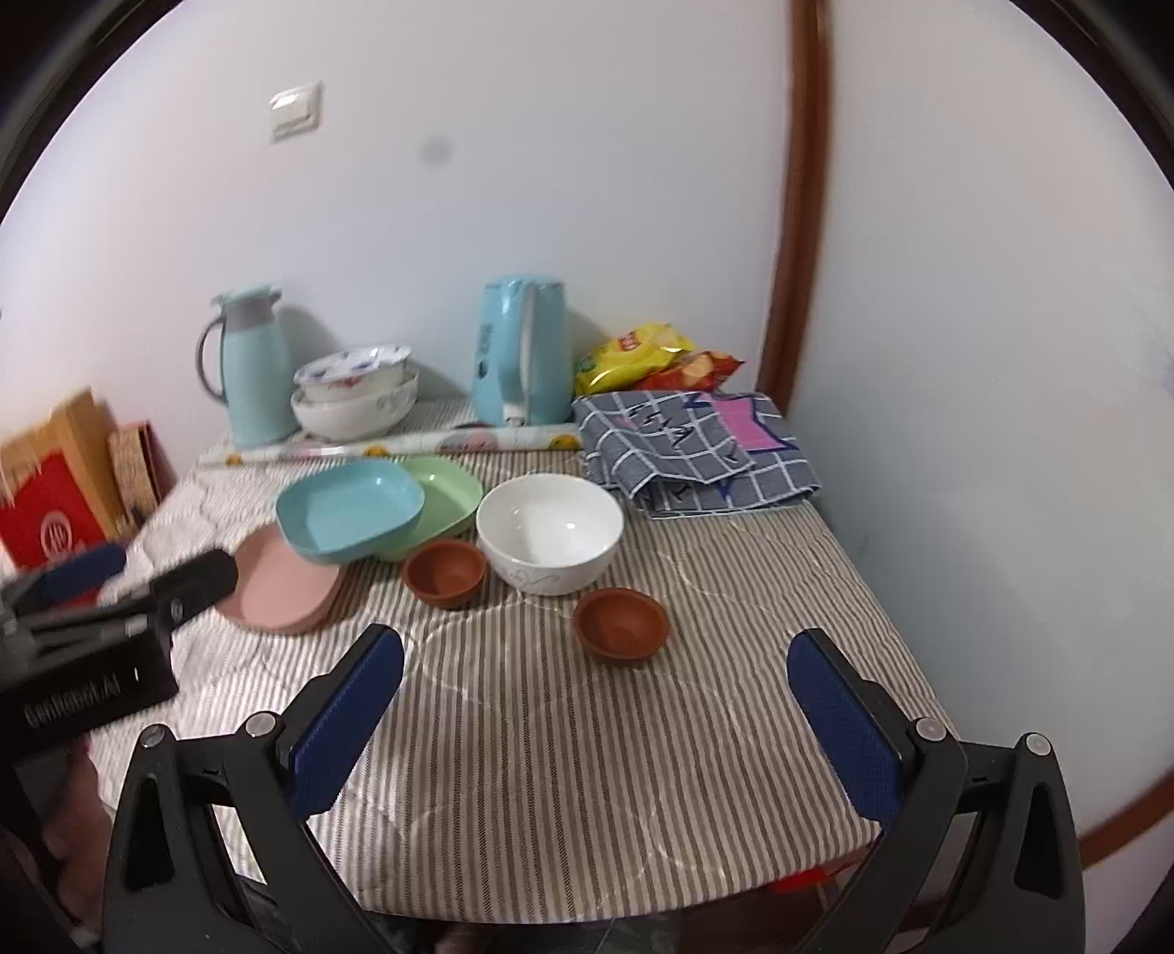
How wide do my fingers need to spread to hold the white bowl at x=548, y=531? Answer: 4.7 inches
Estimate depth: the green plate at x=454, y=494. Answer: 18.9 inches
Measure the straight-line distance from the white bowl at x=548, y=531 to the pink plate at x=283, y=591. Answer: 10.5 inches
